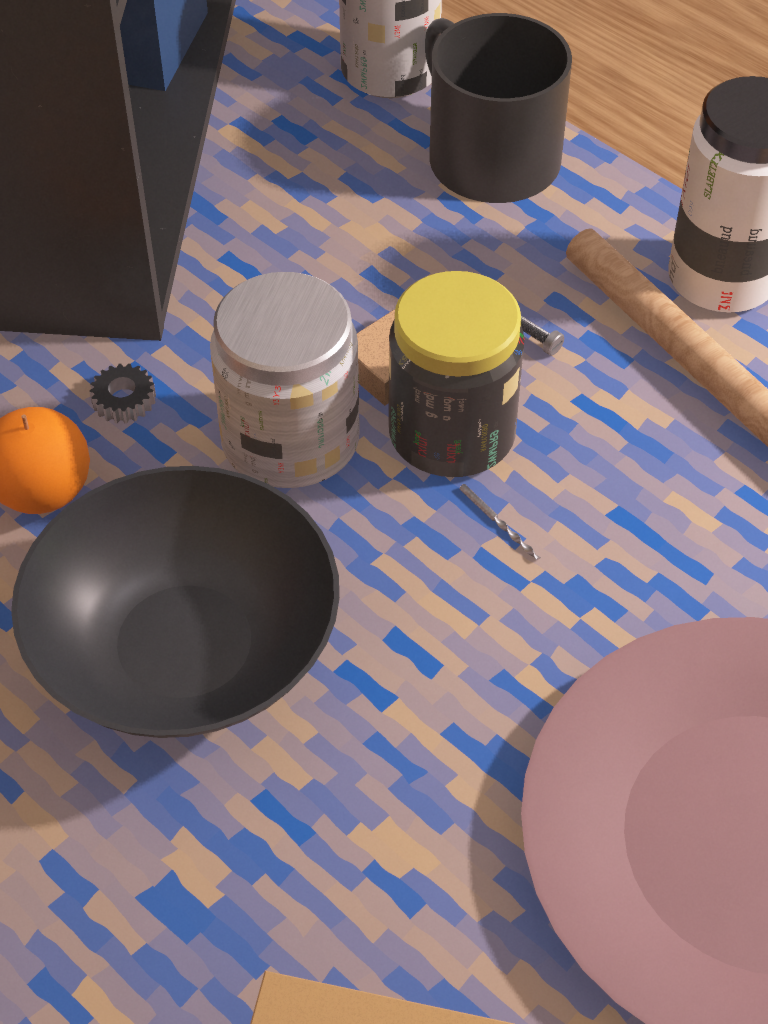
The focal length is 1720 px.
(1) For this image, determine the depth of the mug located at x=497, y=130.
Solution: 43.3 in
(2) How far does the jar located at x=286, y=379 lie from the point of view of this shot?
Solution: 36.4 in
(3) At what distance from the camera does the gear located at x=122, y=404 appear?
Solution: 40.4 in
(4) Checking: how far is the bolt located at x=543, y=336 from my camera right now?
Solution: 41.7 in
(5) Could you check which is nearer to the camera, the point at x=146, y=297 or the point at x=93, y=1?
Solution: The point at x=93, y=1
